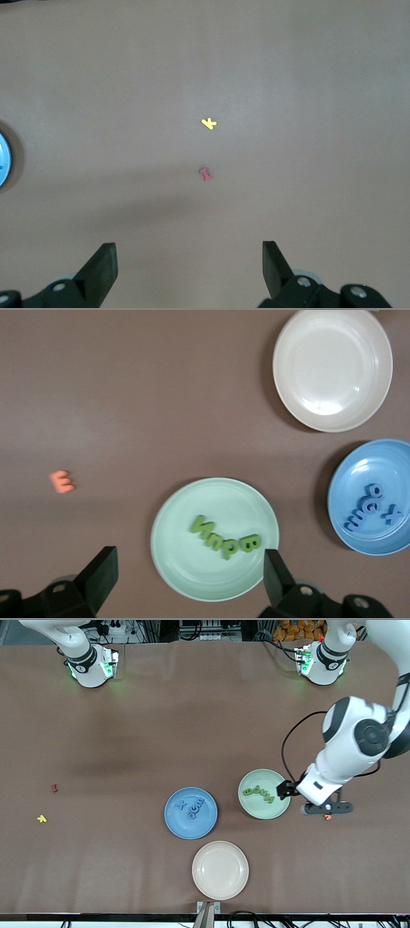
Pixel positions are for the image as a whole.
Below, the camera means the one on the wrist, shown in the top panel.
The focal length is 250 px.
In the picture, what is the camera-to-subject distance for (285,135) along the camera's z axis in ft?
2.050

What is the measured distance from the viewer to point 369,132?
2.072 feet

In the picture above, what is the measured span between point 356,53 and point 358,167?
28.7 cm

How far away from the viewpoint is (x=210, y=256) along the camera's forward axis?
643 mm

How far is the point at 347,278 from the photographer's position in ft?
2.168

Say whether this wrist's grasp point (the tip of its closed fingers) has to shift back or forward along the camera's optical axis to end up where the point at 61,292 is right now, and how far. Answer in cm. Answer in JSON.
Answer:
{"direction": "back", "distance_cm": 6.4}

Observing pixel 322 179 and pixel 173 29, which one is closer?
pixel 173 29

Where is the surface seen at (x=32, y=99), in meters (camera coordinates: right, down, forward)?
(-0.423, -0.136, 0.597)

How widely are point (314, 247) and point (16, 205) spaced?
0.773 meters

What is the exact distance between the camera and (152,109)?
23.96 inches

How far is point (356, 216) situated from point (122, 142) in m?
0.635

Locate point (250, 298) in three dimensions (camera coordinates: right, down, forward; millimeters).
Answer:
(117, 383, 656)

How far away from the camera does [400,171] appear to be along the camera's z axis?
64.3 cm

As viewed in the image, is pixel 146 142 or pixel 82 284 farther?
pixel 146 142

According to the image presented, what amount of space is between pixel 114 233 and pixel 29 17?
1.834 feet

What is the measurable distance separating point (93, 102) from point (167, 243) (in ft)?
1.313

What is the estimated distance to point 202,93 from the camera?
0.610m

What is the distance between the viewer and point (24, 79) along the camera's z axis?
593 millimetres

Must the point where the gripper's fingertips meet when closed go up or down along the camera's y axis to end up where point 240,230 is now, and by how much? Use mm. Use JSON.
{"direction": "down", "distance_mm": 134}

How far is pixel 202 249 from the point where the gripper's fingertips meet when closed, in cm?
51.1

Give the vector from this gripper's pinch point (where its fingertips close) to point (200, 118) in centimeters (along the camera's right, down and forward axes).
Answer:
(-0.5, -15.0, 45.0)

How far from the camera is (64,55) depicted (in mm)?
592

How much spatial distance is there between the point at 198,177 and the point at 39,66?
470mm

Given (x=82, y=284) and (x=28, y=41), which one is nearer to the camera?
(x=82, y=284)

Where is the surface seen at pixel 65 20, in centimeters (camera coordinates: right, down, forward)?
(-33.6, -32.0, 58.6)
